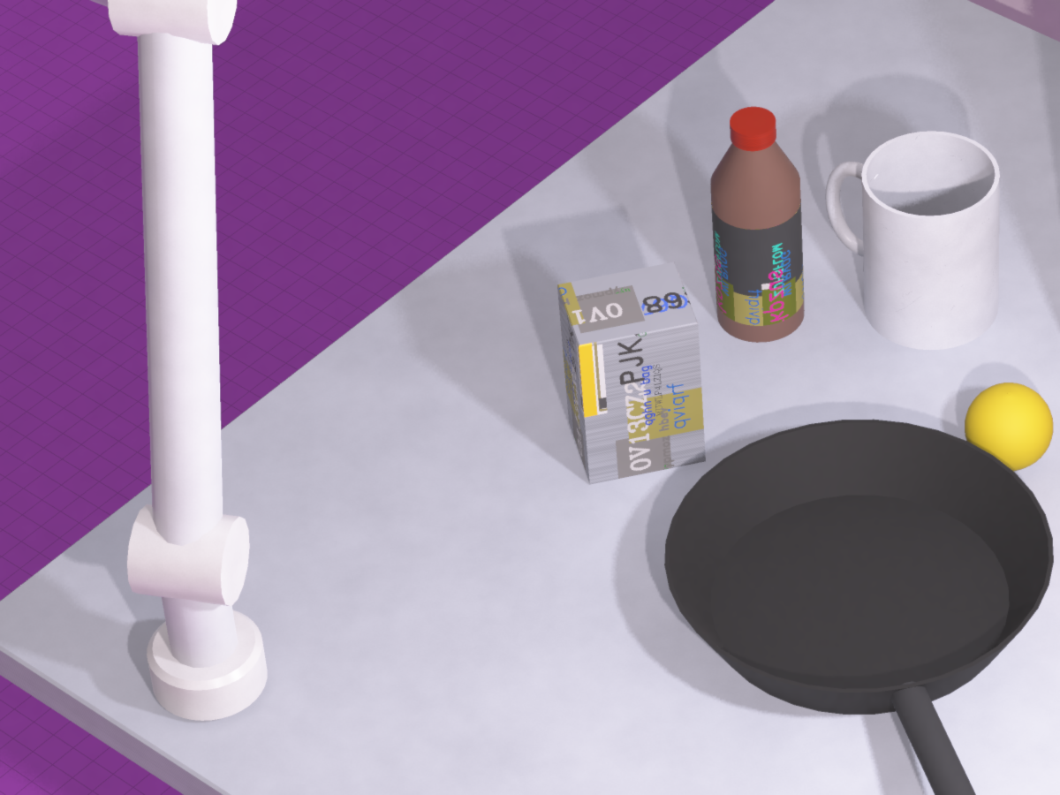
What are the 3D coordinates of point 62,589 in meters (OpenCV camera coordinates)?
(-0.298, 0.123, 2.723)

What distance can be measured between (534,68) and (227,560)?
194.7 cm

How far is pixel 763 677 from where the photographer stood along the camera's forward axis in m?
2.568

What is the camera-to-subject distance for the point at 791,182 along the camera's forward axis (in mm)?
2781

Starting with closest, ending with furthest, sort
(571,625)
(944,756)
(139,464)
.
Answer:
(944,756) < (571,625) < (139,464)

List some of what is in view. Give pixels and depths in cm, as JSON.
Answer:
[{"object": "box", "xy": [632, 372], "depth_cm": 270.3}, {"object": "mug", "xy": [926, 238], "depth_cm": 276.9}]

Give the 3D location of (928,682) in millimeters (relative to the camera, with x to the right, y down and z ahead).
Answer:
(238, 170, 2550)

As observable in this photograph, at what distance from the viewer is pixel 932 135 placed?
2.822m

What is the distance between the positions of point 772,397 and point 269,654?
388mm

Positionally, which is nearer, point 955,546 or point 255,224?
point 955,546

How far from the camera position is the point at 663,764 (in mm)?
2576

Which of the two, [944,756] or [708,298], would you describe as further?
[708,298]

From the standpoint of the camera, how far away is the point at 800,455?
272.3 cm

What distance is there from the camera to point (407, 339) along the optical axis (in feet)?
9.440

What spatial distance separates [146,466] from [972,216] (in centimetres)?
143.7

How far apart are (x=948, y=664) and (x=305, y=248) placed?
1735mm

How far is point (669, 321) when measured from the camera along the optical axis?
8.827 feet

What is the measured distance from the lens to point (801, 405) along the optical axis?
280.3 centimetres
